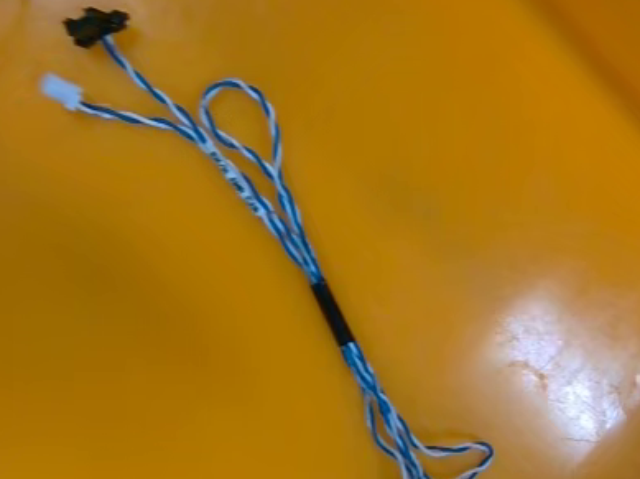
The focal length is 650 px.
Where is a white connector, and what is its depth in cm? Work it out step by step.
Pixel: (71, 96)
Edges: (41, 81), (80, 101)
Size in pixels = sqrt((80 - 41)^2 + (101 - 81)^2) = 44 px
Actual size: about 1.1 cm
Distance = focal length * actual size / size in pixels = 650 * 1.1 / 44 = 16.3 cm
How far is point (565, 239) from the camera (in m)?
0.185
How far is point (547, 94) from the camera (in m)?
0.177
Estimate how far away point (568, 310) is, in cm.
18.9
